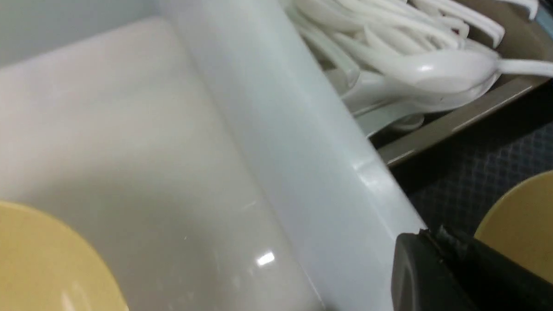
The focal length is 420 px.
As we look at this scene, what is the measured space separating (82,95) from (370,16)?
10.60 inches

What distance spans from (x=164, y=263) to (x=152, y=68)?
18.8 cm

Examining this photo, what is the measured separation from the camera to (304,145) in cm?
27.2

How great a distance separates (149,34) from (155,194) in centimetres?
17.0

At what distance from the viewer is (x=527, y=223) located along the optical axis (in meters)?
0.316

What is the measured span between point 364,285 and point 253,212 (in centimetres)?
12.3

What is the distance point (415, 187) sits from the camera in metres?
0.373

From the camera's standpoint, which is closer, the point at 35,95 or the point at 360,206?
the point at 360,206

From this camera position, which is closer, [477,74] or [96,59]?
[477,74]

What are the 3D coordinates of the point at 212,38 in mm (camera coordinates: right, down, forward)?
(-53, -97, 345)

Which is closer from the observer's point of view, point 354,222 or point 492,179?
point 354,222

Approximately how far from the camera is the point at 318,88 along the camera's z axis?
0.802ft

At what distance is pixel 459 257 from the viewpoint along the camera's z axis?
0.093 m

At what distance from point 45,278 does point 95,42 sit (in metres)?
0.240

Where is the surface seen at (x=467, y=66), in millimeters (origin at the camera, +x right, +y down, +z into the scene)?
(147, -69, 322)

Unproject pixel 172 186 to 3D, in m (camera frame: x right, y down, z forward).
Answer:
(-0.090, 0.026, 0.359)

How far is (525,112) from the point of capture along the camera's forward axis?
1.376 feet

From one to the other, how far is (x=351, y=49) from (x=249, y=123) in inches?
4.06

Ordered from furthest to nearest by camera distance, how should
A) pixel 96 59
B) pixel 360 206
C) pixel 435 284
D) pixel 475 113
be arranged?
pixel 96 59
pixel 475 113
pixel 360 206
pixel 435 284

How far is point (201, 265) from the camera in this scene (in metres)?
0.333

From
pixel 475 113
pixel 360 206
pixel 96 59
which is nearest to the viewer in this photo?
pixel 360 206

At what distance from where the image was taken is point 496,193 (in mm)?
377

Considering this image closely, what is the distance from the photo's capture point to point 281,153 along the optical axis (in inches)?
12.22
